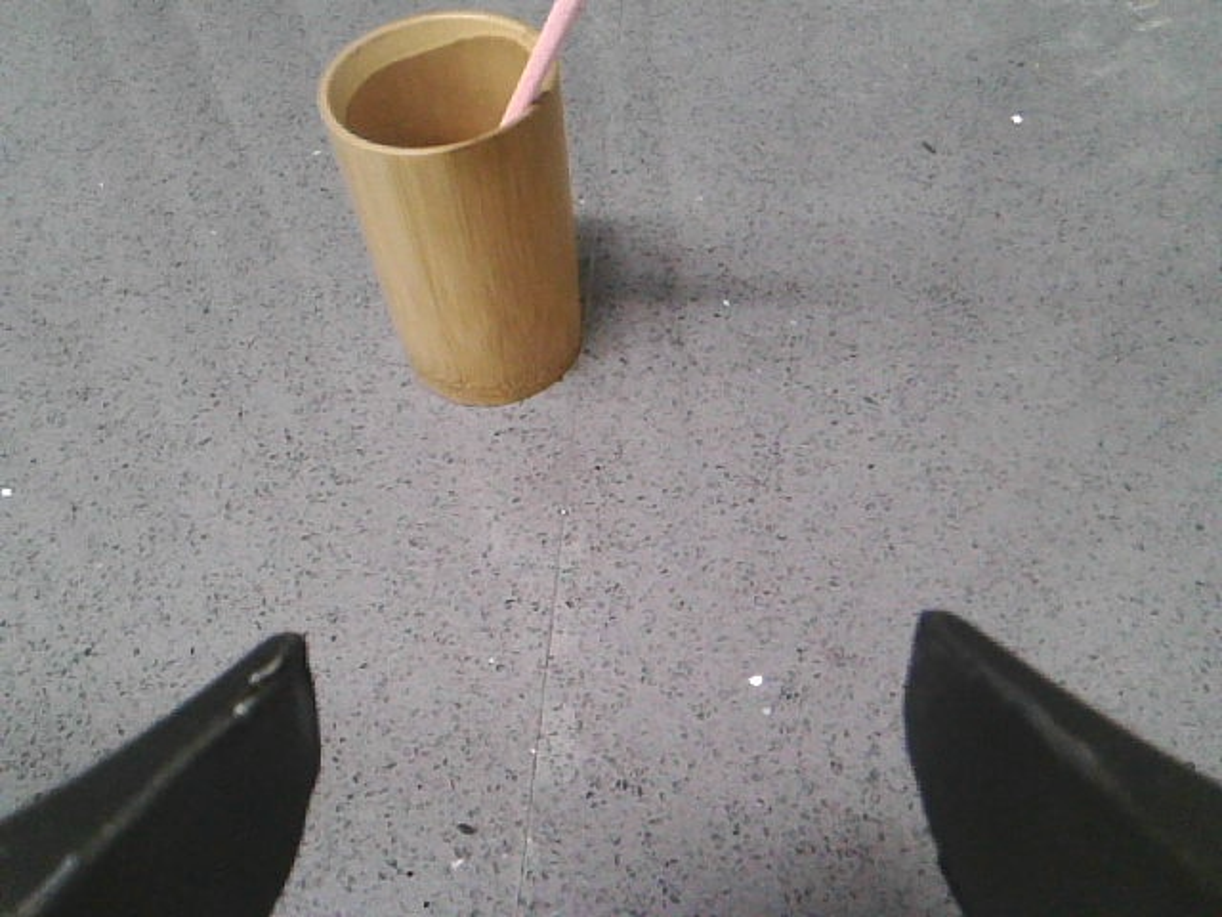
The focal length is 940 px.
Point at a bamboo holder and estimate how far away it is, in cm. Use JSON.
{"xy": [464, 199], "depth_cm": 30.9}
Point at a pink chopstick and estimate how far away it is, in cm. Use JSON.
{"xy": [527, 90], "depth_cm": 30.1}
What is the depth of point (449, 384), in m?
0.389
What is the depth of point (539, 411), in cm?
39.5
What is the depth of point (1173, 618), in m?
0.327
